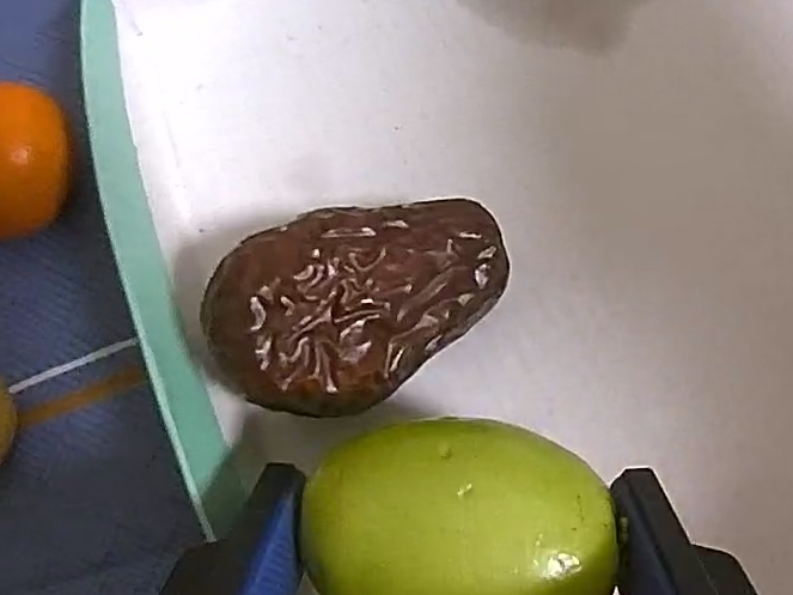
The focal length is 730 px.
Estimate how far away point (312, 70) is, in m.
0.164
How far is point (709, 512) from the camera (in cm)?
13.7
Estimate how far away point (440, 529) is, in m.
0.098
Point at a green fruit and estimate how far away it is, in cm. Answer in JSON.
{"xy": [447, 533], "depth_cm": 9.7}
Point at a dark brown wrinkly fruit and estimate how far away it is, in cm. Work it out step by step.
Location: (334, 305)
Opposite edges: (214, 360), (502, 245)
Apparent size = sqrt((502 - 214)^2 + (360 - 245)^2) = 310 px
Actual size ≈ 5.5 cm
Distance = focal length * actual size / apparent size = 730 * 5.5 / 310 = 13.0 cm
